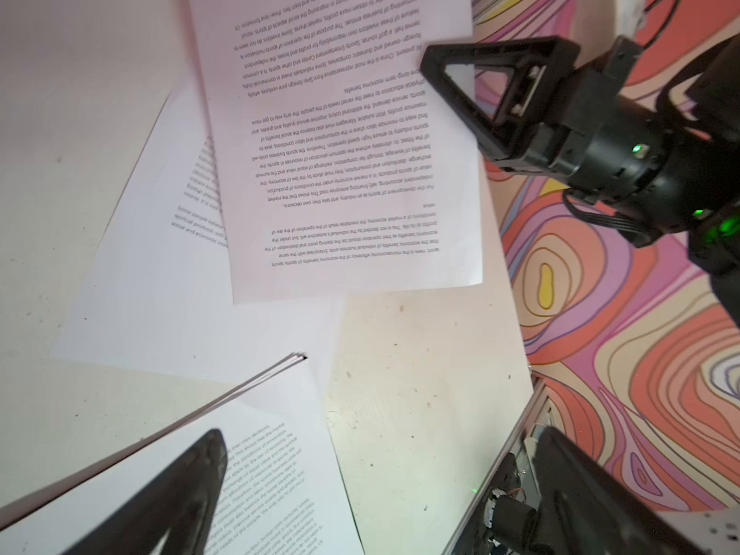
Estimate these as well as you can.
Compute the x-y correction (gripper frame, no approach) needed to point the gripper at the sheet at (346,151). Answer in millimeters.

The in-plane displacement from the gripper axis to the sheet at (346,151) amounts to 22 mm to the left and 58 mm up.

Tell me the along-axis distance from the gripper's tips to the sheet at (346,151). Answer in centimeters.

19.6 cm in the pointing direction.

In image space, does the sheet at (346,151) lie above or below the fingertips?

The sheet at (346,151) appears above the fingertips in the image.

